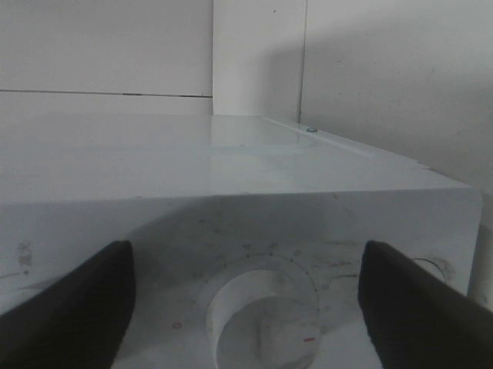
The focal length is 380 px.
Move the end effector until it points at the round dial knob near [266, 319] — how far in each direction, sideways and vertical?
Right: 0.006 metres, down: 0.017 metres

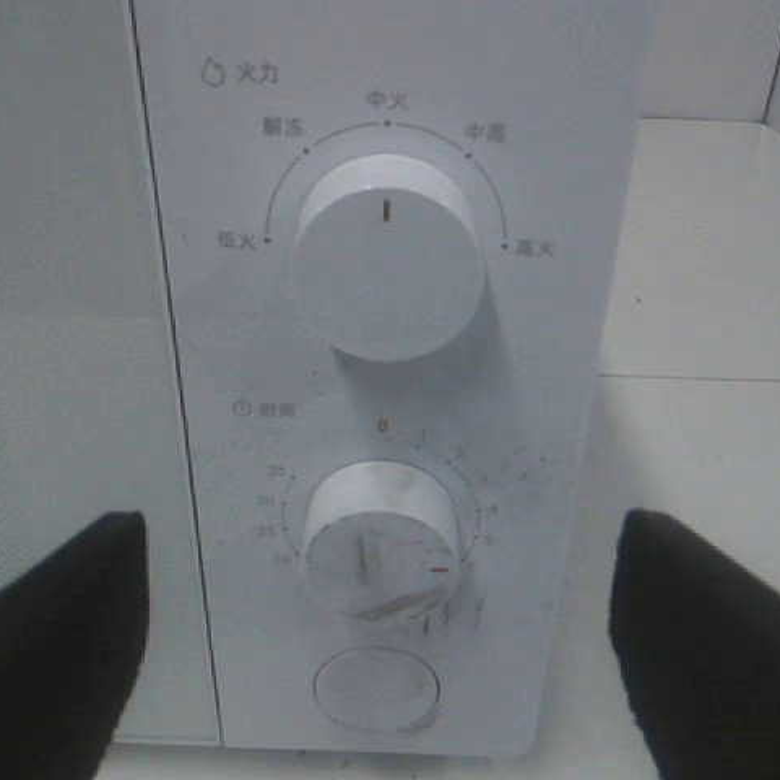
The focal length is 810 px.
Move the end effector until it points at the power knob near [387, 257] — how far in each direction, sideways and vertical?
(A) right: 0.002 metres, down: 0.036 metres
(B) right: 0.002 metres, up: 0.036 metres
B

